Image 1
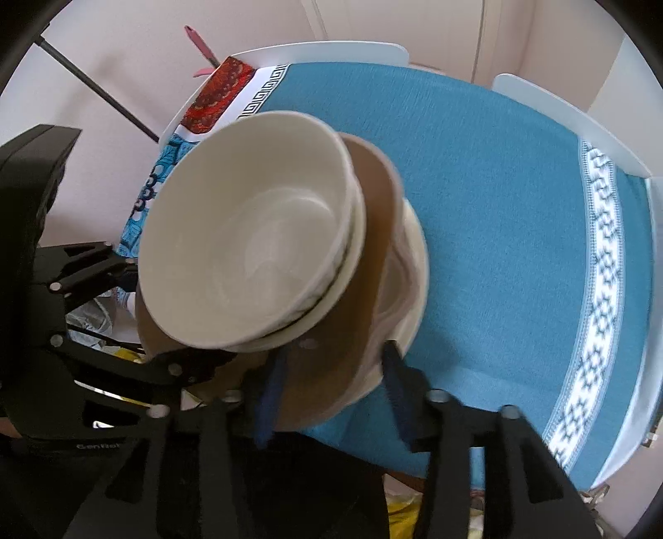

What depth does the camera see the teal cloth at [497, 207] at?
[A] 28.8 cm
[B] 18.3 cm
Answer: B
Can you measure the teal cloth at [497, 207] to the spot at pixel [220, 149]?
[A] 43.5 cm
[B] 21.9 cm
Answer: B
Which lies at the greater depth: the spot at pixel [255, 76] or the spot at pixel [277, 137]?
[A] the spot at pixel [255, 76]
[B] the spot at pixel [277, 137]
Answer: A
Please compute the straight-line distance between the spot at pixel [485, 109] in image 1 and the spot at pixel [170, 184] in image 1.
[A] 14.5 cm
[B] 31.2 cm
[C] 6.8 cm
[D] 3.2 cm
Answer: B
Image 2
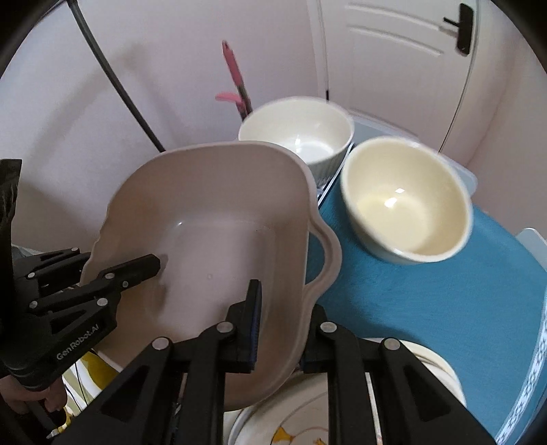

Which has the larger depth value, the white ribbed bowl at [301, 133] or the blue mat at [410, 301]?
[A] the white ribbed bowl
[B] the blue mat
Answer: A
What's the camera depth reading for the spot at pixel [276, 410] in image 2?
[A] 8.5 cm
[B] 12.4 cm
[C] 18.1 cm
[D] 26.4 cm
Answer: B
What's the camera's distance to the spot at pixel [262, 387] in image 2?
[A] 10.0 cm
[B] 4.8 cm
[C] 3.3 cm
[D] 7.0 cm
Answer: D
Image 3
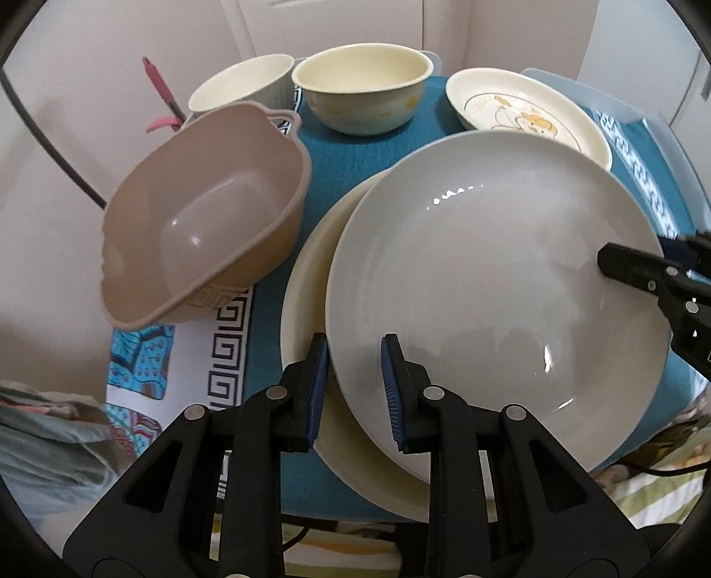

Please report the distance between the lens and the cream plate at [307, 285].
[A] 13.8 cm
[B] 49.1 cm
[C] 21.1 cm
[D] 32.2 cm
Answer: A
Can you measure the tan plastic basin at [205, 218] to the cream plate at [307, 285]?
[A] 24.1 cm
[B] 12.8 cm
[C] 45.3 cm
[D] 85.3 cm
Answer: B
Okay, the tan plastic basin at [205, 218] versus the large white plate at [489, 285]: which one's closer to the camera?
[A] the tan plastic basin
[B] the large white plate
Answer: B
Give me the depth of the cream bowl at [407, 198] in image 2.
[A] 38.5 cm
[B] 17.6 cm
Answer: B
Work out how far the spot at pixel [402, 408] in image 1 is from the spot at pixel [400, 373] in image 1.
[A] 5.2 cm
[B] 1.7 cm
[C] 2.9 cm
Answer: B
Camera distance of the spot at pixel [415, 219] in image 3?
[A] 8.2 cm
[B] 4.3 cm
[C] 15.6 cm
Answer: C
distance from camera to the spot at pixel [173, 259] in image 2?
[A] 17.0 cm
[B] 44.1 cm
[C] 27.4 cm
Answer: A
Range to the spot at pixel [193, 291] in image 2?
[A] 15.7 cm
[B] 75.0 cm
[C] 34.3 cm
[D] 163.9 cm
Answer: A
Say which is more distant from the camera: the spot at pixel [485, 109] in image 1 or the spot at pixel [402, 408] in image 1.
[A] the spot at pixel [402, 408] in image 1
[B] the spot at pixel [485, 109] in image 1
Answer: B
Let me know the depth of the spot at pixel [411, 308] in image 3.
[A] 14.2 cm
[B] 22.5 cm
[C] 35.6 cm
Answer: A
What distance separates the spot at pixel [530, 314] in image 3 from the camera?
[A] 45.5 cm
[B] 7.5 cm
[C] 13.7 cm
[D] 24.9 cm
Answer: C
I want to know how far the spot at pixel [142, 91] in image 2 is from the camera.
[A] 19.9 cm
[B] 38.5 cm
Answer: B
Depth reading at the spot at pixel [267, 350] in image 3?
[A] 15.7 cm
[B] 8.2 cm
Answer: A
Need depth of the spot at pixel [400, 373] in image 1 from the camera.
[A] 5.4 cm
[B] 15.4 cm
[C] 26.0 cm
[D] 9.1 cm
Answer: D
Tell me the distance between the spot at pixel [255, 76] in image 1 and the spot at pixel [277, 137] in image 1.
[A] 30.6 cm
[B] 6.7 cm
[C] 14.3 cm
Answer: A
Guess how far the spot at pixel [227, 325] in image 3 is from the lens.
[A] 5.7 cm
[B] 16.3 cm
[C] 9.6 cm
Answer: B
